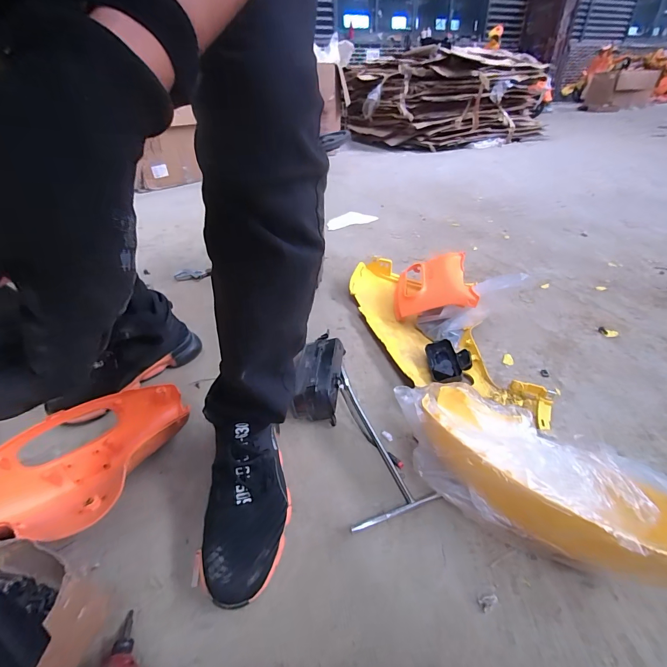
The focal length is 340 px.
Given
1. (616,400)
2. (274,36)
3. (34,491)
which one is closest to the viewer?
(274,36)

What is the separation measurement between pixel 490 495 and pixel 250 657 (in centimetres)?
30.8

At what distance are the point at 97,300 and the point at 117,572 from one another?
426 millimetres

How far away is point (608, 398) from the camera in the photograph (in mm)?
603

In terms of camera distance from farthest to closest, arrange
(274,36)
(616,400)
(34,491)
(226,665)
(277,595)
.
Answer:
(616,400)
(34,491)
(277,595)
(226,665)
(274,36)

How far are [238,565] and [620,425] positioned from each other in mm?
612

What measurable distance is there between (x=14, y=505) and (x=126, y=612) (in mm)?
210

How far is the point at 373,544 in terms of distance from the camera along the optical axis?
16.55 inches

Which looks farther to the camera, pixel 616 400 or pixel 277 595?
pixel 616 400

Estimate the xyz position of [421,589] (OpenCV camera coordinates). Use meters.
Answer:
(0.101, 0.294, 0.386)

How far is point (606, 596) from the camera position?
1.232ft

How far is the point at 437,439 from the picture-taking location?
0.426 meters

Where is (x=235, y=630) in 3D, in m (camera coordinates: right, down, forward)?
(-0.105, 0.317, 0.360)

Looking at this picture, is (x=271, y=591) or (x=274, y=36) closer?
(x=274, y=36)

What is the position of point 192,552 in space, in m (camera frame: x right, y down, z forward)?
(-0.175, 0.272, 0.418)

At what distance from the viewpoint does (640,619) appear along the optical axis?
359mm

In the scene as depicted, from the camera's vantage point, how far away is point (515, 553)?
0.410 m

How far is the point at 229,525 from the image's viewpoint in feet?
1.258

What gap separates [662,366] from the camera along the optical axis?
2.207 feet

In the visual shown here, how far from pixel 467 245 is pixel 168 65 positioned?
116.2cm

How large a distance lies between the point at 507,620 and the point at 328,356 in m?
0.428

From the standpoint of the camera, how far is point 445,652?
0.344 m

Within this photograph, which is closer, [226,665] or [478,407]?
[226,665]
